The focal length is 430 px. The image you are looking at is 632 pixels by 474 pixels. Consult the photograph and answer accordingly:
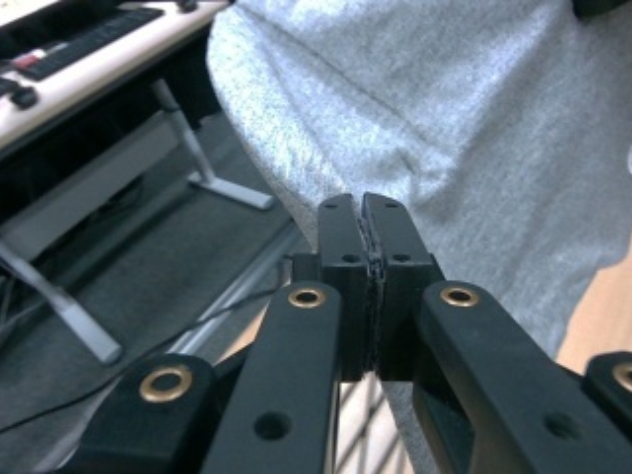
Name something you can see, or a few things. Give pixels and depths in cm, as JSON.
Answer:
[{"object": "grey fabric", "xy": [461, 119], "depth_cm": 17.3}]

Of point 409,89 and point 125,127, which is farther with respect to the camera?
point 125,127

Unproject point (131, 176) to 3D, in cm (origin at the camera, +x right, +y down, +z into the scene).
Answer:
(-69.9, -22.9, 164.2)

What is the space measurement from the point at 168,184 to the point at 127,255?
0.444 metres

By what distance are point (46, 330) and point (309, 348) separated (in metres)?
1.795

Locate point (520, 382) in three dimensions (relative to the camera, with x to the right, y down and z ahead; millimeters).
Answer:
(27, 19, 56)

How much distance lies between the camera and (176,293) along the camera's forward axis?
4.967ft

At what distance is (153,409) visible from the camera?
0.058 meters

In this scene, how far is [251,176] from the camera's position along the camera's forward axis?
1900 mm

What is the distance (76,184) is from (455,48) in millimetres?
1580

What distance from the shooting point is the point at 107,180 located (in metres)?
1.570

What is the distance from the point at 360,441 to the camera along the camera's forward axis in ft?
1.300

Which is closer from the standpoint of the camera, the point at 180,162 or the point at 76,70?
the point at 76,70

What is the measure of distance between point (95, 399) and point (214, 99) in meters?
1.655

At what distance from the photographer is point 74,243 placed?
1.877 m

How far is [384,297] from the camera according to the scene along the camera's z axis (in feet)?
0.285

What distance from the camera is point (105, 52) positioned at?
1.164 meters
